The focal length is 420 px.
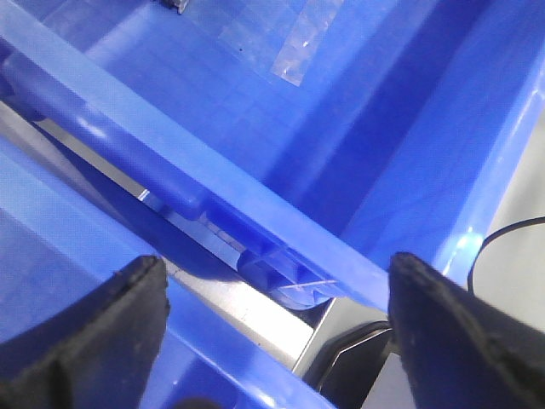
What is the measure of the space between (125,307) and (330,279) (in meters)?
0.122

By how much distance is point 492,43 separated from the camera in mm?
354

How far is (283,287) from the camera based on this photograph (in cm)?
29.2

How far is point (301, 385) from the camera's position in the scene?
0.169 metres

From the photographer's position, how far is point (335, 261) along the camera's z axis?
185mm

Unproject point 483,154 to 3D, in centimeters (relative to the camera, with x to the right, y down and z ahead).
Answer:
(11.1, -1.7, 22.3)

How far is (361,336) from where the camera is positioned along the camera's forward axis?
41.44 inches

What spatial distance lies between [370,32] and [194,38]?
0.183 m

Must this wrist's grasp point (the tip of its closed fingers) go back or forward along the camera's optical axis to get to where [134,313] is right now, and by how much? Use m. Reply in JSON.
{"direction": "back", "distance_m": 0.023}

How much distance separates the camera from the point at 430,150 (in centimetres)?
30.9

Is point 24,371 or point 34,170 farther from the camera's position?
point 34,170

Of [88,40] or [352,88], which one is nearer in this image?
[88,40]

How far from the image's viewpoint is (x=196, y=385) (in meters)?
0.309

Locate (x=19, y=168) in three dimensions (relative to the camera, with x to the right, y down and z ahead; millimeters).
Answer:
(-102, -8, 170)

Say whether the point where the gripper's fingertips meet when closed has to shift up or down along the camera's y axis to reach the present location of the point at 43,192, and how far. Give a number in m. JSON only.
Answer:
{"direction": "up", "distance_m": 0.031}

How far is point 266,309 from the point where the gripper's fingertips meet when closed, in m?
0.215

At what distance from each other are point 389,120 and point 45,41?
0.309 meters

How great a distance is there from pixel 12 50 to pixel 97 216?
87 millimetres

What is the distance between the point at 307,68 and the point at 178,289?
0.977 ft

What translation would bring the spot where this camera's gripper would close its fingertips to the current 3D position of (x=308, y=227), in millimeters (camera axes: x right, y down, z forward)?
(16, -15, 71)

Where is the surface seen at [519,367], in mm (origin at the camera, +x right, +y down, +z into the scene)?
(36, 26, 62)

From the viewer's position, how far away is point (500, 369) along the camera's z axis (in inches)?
2.54

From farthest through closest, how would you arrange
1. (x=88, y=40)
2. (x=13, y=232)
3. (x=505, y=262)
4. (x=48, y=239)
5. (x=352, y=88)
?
(x=505, y=262)
(x=352, y=88)
(x=88, y=40)
(x=13, y=232)
(x=48, y=239)

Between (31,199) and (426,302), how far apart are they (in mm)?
150

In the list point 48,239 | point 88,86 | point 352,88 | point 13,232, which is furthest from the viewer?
point 352,88

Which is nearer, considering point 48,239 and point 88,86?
point 48,239

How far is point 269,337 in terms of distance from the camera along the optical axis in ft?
1.035
